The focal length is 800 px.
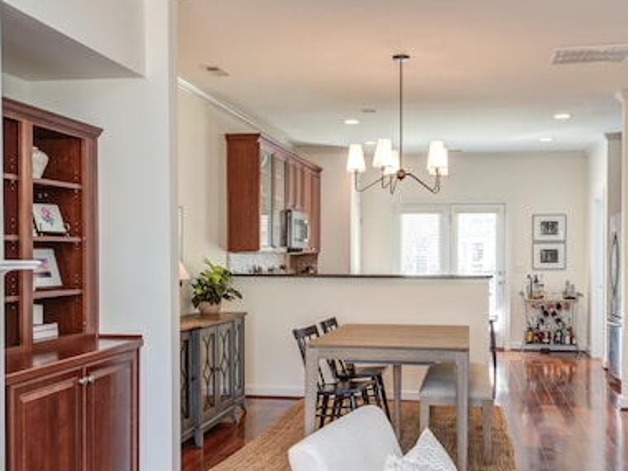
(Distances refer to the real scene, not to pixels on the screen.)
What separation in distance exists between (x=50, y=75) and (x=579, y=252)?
8340 mm

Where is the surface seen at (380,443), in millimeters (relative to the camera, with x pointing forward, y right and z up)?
(2391, 203, -630)

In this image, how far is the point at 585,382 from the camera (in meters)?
7.91

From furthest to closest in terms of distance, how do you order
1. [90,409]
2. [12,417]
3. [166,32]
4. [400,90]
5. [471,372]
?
[400,90] > [471,372] > [166,32] > [90,409] > [12,417]

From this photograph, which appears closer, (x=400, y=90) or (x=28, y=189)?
(x=28, y=189)

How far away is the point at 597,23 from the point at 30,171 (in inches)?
133

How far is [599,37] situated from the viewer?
5.14 metres

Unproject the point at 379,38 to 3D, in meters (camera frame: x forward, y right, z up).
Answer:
(5.18, 0.42, 1.25)

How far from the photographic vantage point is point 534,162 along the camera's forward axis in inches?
430

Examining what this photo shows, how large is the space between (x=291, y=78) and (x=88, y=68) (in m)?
2.59

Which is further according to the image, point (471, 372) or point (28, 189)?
point (471, 372)

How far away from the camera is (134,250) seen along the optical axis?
408cm

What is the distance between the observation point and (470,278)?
6.90 metres

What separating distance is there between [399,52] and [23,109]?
110 inches

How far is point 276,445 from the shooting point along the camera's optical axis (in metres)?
5.28

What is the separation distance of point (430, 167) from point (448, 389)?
182cm

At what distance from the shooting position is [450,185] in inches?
438

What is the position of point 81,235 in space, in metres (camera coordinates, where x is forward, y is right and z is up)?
(4.04, -1.16, 0.00)

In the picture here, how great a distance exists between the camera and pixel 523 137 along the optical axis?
946 cm

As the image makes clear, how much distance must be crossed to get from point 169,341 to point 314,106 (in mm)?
3993

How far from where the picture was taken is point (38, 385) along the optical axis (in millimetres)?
3088

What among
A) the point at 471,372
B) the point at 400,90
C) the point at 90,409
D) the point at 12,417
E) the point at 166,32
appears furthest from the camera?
the point at 400,90
